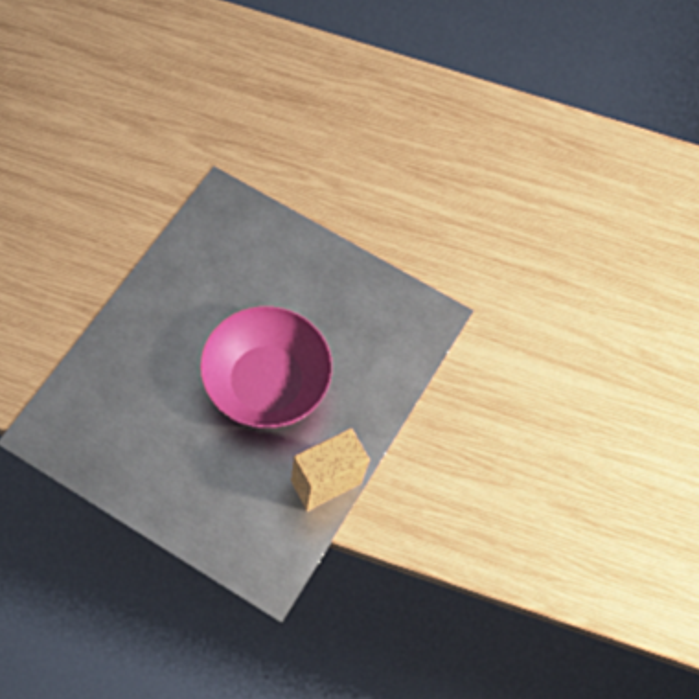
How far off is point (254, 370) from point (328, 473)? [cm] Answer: 18.2
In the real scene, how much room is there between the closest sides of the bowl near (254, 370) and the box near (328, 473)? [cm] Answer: 4.6
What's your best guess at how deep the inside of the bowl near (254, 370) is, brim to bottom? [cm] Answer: 3.7
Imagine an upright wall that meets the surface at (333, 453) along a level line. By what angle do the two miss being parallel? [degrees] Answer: 90
